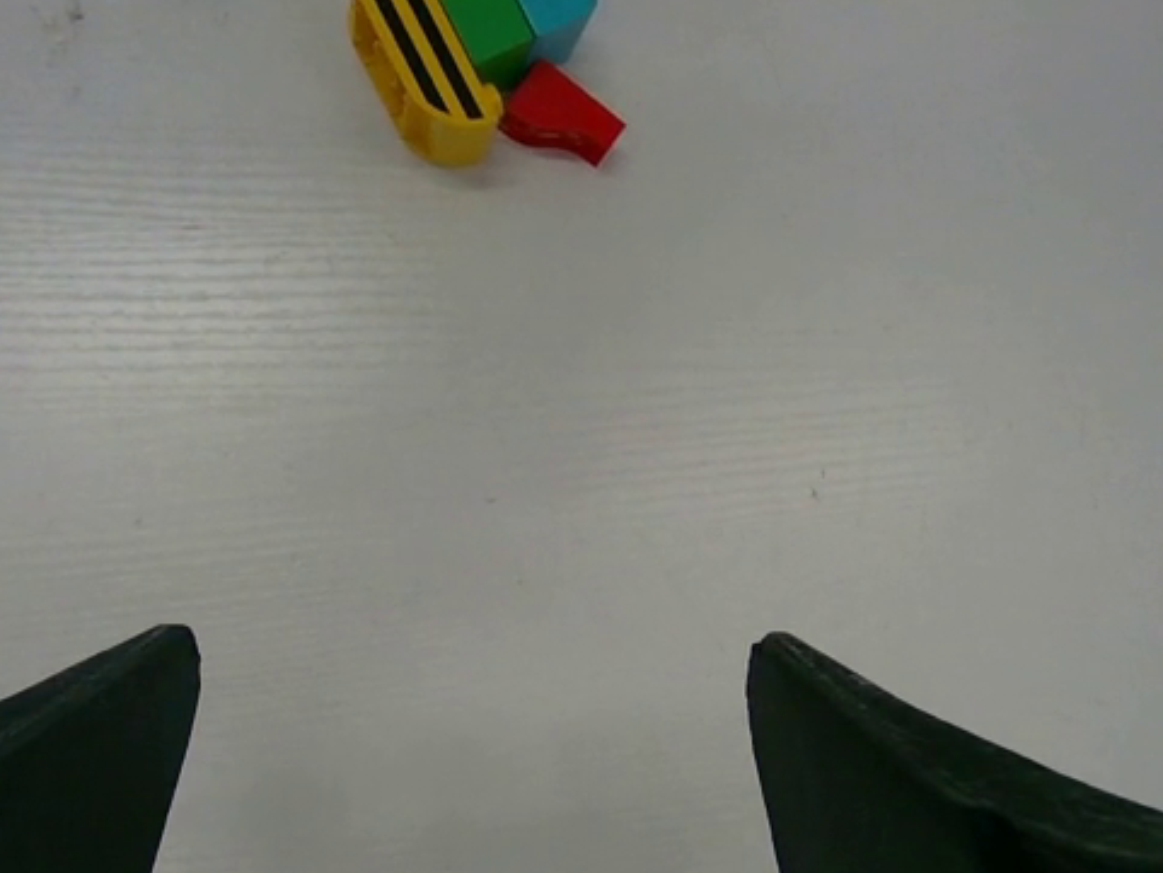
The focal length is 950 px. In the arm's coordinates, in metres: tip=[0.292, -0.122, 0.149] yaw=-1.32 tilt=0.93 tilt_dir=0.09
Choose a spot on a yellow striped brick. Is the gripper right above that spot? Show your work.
Yellow striped brick: pixel (412, 44)
Spot straight below the gripper: (388, 609)
Error right in the image ≈ 0.002 m
Error up in the image ≈ 0.152 m
Image right, in the arm's axes = (cos(yaw), sin(yaw)) = (cos(-1.32), sin(-1.32)) = (0.248, -0.969)
Image up, in the arm's axes = (-sin(yaw), cos(yaw)) = (0.969, 0.248)
Move = error right × image right + error up × image up = 0.002 × (0.248, -0.969) + 0.152 × (0.969, 0.248) = (0.148, 0.036) m
Goal = tip + move = (0.292, -0.122) + (0.148, 0.036) = (0.440, -0.086) m
Distance to move = √(0.148² + 0.036²) = 0.152 m
Lined up (within 0.02 m)? 0.152 ≥ 0.02, so no
